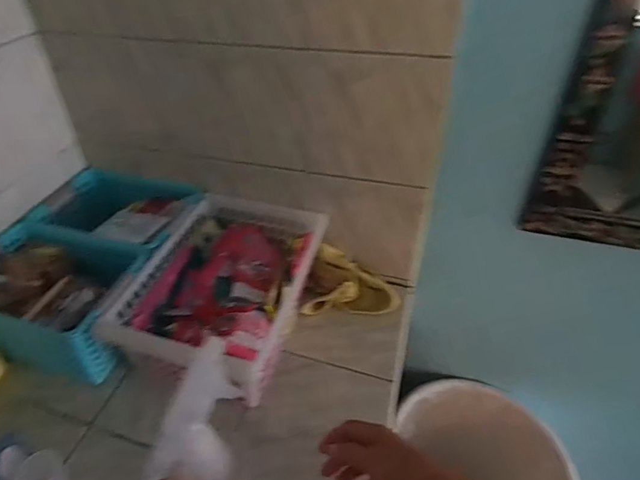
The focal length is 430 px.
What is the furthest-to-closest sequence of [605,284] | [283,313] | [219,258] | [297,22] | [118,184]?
[605,284]
[118,184]
[219,258]
[283,313]
[297,22]

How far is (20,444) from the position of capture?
545mm

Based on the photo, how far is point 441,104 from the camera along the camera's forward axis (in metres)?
0.602

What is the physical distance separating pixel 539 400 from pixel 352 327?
121.8 centimetres

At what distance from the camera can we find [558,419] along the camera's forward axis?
5.227 ft

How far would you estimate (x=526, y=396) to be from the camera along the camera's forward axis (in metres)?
1.658

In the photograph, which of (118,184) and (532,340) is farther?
(532,340)

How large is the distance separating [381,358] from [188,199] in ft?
1.460

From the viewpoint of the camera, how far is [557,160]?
601mm

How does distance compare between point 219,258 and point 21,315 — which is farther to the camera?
point 219,258

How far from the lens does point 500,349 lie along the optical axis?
1.688m

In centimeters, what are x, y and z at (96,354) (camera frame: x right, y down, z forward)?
(-32.9, 16.7, 61.9)

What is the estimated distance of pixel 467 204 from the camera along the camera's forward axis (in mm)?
1721

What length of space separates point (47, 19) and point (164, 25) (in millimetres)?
212

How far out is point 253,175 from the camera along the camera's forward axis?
2.472 ft

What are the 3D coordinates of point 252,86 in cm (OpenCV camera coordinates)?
(-10.7, -24.1, 65.6)

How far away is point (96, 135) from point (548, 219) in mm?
804

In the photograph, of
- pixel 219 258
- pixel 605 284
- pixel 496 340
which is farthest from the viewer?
pixel 496 340

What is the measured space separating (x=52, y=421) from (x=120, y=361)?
0.373 feet

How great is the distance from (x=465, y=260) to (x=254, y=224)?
120.6 cm

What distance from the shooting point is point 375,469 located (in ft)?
1.392

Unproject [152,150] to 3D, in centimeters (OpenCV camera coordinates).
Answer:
(-31.7, -16.9, 78.4)
